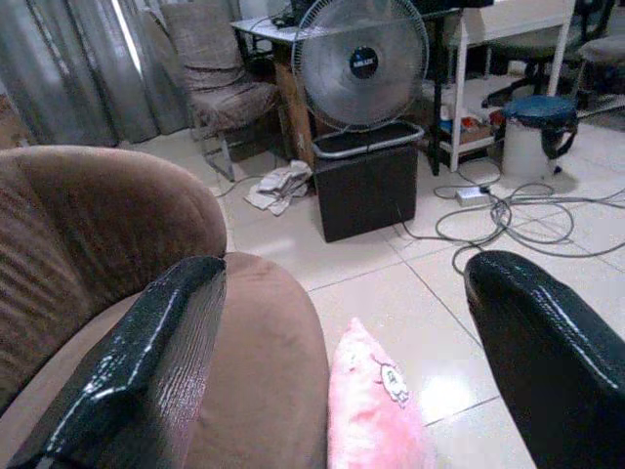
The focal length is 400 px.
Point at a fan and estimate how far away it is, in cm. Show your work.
Position in the image: (361, 63)
Edge pixels: (295, 79), (422, 79)
Size in pixels = 422 - 295 = 127 px
Actual size ≈ 41.4 cm
Depth = focal length · actual size / size in pixels = 400 · 41.4 / 127 = 130.4 cm
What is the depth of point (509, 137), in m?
1.58
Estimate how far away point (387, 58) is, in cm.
124.2
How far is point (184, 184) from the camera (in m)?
0.81
